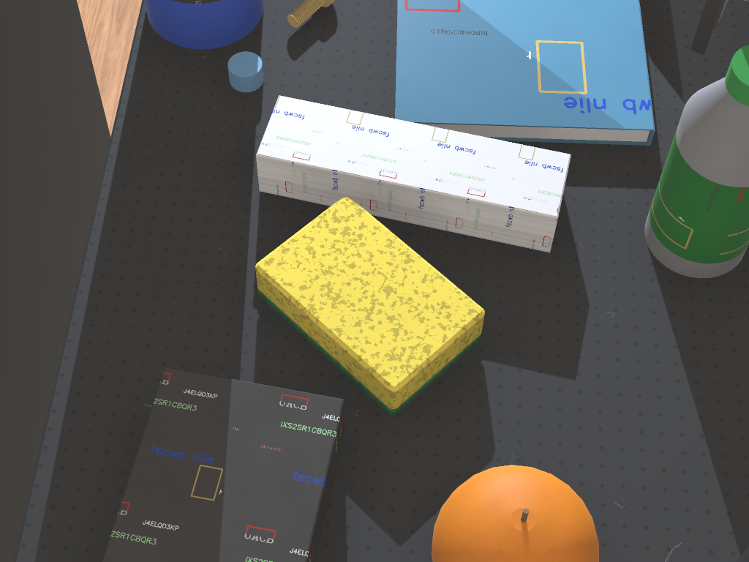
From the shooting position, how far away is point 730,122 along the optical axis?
63.0 centimetres

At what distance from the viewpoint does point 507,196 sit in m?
0.706

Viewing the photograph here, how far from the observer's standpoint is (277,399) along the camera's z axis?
632 millimetres

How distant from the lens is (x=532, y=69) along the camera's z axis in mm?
784

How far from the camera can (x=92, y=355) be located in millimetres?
688

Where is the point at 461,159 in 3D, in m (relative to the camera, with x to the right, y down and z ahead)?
(0.049, -0.068, 0.720)

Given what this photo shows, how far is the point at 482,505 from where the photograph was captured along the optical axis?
1.877 ft

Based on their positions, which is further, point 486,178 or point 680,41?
point 680,41

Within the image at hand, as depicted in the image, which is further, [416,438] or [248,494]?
[416,438]

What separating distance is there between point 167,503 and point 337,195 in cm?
21.7

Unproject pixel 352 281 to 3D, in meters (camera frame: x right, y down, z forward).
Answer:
(-0.012, 0.000, 0.681)

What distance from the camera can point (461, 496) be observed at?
583 mm

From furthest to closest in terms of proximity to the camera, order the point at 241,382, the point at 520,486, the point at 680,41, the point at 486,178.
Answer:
1. the point at 680,41
2. the point at 486,178
3. the point at 241,382
4. the point at 520,486

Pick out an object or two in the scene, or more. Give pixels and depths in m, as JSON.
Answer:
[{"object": "bolt", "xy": [306, 11], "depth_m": 0.814}, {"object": "sponge", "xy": [369, 304], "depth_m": 0.673}]

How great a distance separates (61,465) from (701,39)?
405mm

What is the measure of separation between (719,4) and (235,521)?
359mm

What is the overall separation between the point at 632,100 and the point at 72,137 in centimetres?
78.6

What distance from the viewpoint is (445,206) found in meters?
0.716
